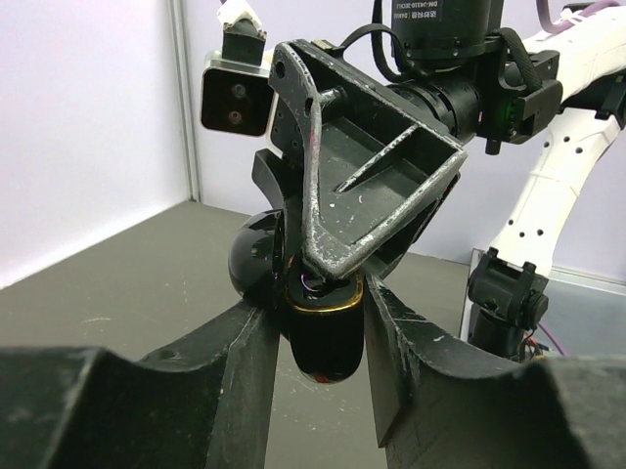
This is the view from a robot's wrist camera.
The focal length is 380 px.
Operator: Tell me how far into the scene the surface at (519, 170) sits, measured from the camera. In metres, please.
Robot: 0.721 metres
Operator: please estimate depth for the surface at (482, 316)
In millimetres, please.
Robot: 499 millimetres
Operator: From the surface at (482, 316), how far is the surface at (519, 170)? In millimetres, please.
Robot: 361 millimetres
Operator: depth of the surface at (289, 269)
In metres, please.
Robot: 0.123 metres
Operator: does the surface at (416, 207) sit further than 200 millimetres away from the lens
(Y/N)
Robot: N
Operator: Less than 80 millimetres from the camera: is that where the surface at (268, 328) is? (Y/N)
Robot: N
